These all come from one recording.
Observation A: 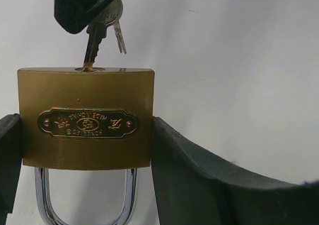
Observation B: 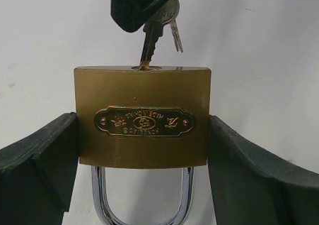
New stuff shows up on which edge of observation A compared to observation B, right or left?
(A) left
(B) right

B

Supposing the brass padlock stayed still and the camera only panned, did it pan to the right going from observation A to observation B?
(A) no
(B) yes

A

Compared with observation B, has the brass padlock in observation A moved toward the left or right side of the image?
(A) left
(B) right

A

